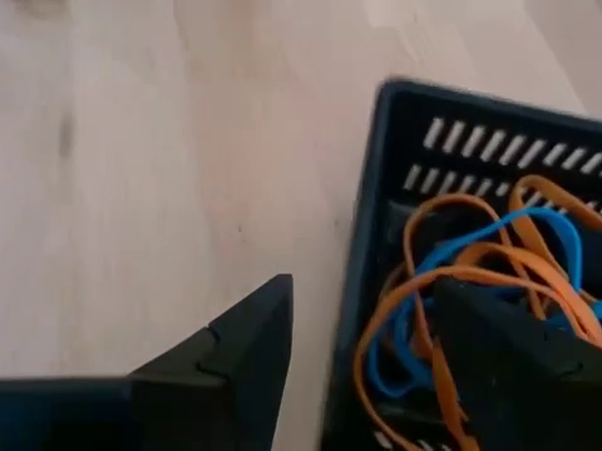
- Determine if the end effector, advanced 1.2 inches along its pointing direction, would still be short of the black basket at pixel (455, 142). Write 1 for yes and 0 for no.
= 1
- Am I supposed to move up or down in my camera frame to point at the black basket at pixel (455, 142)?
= up
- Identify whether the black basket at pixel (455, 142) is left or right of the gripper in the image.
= right
